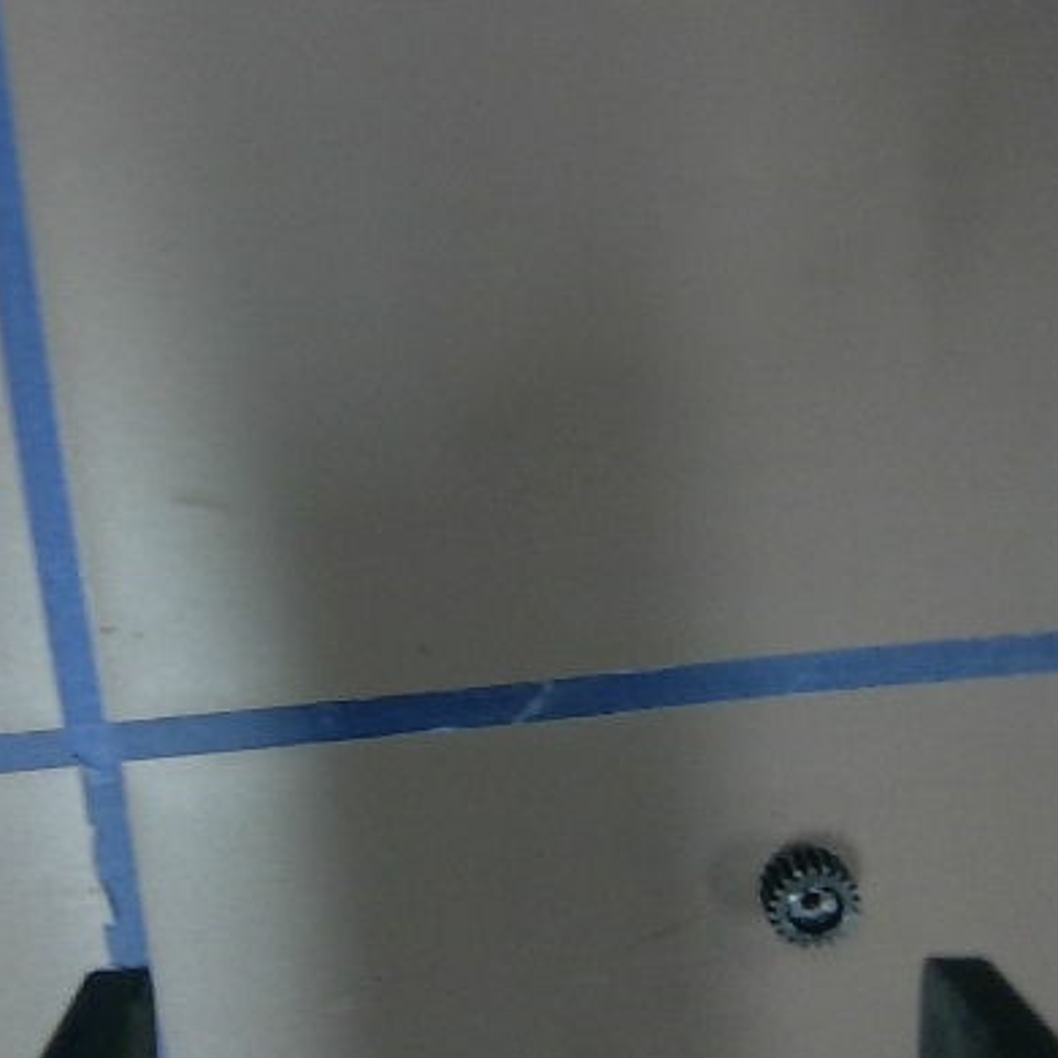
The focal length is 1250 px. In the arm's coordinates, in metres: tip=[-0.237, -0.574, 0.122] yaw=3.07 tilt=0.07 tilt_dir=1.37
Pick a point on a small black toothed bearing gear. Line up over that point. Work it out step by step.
Small black toothed bearing gear: at (813, 905)
Spot straight below the gripper: (494, 682)
Gap right in the image ≈ 0.074 m
Gap up in the image ≈ -0.055 m
Image right, in the arm's axes = (cos(yaw), sin(yaw)) = (cos(3.07), sin(3.07)) = (-0.997, 0.072)
Image up, in the arm's axes = (-sin(yaw), cos(yaw)) = (-0.072, -0.997)
Move = gap right · image right + gap up · image up = 0.074 · (-0.997, 0.072) + (-0.055) · (-0.072, -0.997) = (-0.070, 0.060) m
Goal = tip + move = (-0.237, -0.574) + (-0.070, 0.060) = (-0.307, -0.514) m
Length of the move = √((-0.070)² + 0.060²) = 0.092 m
Lined up already (within 0.02 m)? 0.092 ≥ 0.02, so no
